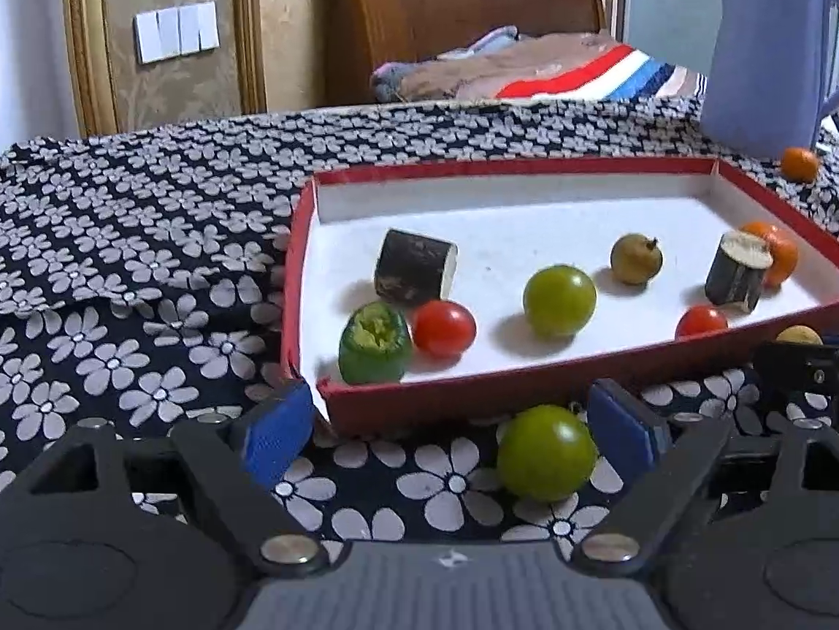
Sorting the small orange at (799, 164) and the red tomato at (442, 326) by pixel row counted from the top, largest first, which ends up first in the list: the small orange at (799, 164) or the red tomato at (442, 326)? the red tomato
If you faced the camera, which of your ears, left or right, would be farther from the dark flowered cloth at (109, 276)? left
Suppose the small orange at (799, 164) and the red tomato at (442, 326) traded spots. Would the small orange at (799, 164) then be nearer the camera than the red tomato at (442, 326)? yes
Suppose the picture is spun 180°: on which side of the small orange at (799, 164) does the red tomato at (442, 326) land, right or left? right
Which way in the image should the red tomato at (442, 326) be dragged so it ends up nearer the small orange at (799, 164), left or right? right
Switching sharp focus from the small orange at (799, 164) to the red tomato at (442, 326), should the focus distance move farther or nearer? nearer
